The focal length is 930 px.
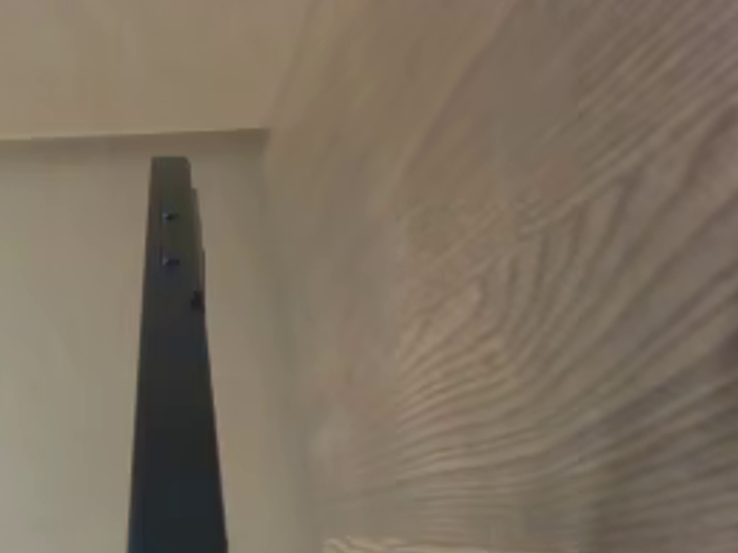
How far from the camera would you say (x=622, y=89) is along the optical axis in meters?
0.312

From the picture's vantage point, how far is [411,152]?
0.494 meters

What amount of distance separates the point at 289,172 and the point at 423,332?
30.4 cm

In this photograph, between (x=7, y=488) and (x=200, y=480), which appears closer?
(x=200, y=480)

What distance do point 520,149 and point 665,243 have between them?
9.6cm

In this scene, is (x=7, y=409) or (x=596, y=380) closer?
(x=596, y=380)

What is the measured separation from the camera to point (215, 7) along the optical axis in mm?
664

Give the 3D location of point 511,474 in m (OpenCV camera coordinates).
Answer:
(0.060, 0.087, 0.414)

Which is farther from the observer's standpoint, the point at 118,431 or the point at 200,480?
the point at 118,431

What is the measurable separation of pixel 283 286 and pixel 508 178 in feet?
1.535

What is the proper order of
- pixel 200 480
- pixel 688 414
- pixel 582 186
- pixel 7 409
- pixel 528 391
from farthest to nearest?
pixel 7 409 > pixel 528 391 > pixel 582 186 > pixel 688 414 > pixel 200 480

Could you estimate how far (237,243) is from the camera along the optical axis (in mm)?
867

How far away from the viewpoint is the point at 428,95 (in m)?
0.465

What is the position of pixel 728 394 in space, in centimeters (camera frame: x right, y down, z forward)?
(9.7, 3.3, 27.4)

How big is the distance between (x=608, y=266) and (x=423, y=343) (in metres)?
0.190

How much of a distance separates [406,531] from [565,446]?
0.737 feet

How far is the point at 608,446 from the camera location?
13.22 inches

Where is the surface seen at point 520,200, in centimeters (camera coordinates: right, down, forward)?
(5.7, -2.9, 38.3)

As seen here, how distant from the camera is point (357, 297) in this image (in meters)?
0.610

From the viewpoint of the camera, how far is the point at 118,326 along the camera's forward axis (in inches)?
32.50

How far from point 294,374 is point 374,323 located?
0.256 m

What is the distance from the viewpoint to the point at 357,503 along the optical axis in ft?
2.165

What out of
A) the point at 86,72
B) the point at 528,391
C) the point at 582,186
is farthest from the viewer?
the point at 86,72
